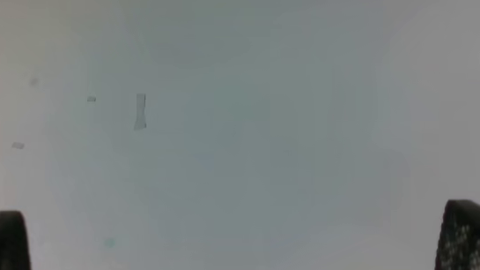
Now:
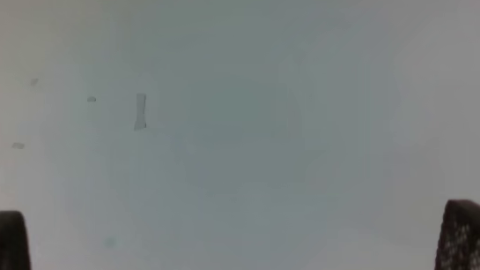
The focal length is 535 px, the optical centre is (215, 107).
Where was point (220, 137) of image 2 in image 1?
[220, 137]
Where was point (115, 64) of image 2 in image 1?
[115, 64]
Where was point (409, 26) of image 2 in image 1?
[409, 27]
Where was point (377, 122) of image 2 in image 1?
[376, 122]
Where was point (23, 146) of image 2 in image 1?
[23, 145]
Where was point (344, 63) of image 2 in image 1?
[344, 64]
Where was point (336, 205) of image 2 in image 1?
[336, 205]
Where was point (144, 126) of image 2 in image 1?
[143, 126]
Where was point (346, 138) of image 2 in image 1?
[346, 138]
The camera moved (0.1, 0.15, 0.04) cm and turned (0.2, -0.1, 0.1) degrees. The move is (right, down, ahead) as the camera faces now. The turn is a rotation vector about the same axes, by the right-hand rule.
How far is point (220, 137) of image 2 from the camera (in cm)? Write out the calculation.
Same point in image 1: (220, 137)
Lens distortion: small
Corrected for the turn = (220, 137) rotated by (-0.2, 0.1, -0.1) degrees = (221, 139)
Parallax in y = 139 − 137 = 2 px, too small to triangulate
Depth by eye ≈ 45.3 cm
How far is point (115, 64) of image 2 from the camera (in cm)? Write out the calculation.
Same point in image 1: (115, 64)
Lens distortion: small
Corrected for the turn = (115, 64) rotated by (-0.2, 0.1, -0.1) degrees = (116, 66)
Parallax in y = 66 − 64 = 2 px, too small to triangulate
Depth by eye ≈ 51.7 cm
